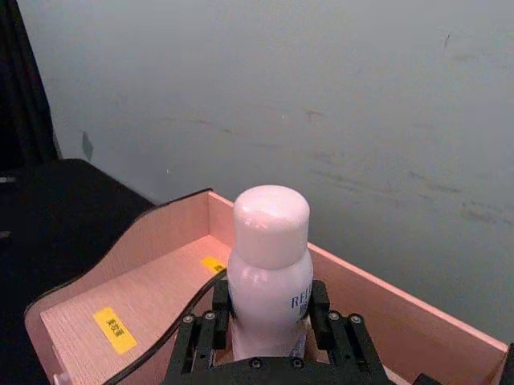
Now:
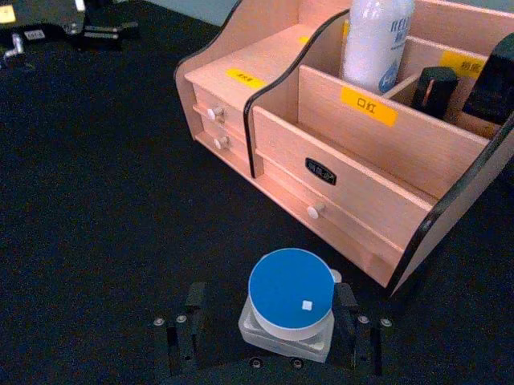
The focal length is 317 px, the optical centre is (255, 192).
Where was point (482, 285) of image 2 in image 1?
out of view
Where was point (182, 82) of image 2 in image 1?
[35, 324]
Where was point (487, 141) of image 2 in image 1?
out of view
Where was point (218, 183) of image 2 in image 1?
out of view
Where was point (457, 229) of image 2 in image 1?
out of view
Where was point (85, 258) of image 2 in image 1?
out of view
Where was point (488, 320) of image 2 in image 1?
out of view
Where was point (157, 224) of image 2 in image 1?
out of view
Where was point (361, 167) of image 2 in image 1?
out of view
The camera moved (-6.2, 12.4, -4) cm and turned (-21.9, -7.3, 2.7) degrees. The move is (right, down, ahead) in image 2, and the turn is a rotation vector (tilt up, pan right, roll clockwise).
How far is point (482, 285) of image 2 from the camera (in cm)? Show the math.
Same point in image 1: out of view, so can't triangulate
Depth by eye ~ 23.9 cm
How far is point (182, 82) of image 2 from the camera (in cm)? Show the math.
Same point in image 1: (35, 324)
Lens distortion: small
Without the rotation = (35, 324) rotated by (21.9, 7.3, -2.7) degrees = (107, 199)
Shift in y = 199 - 82 = 117 px
Pixels from centre = 199 - 192 = 7 px
Depth = (focal length * move down - pixels from centre * move ahead) / shift = (317 * 12.4 - 7 * (-4)) / 117 = (3930.8 - (-28)) / 117 = 3958.8 / 117 = 33.8 cm
